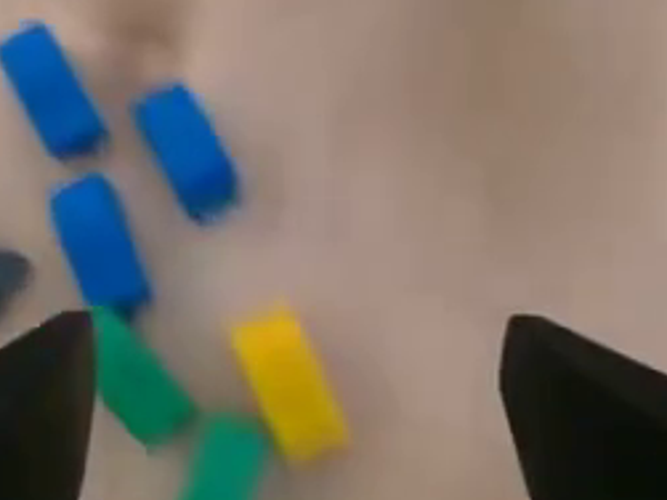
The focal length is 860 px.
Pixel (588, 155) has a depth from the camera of 258 mm.
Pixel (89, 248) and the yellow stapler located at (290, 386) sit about 66 mm from each other.
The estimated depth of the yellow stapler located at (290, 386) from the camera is 222 mm.
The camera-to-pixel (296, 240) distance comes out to 250 mm.
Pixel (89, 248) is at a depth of 228 mm.
